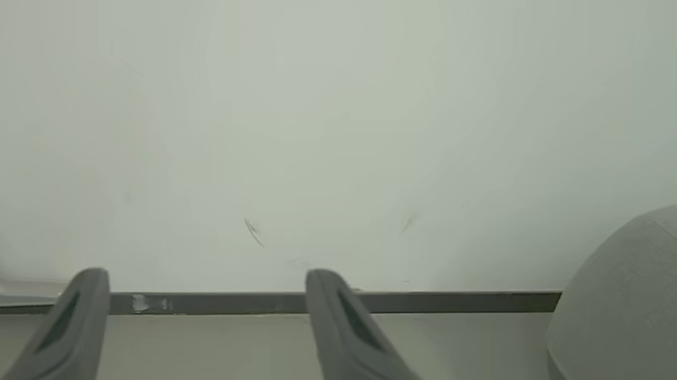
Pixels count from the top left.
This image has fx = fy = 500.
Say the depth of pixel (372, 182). roughly 86 centimetres
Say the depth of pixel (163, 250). roughly 84 centimetres
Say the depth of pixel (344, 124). roughly 81 centimetres
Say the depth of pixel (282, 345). roughly 86 centimetres
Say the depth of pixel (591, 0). roughly 80 centimetres
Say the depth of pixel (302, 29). roughly 73 centimetres
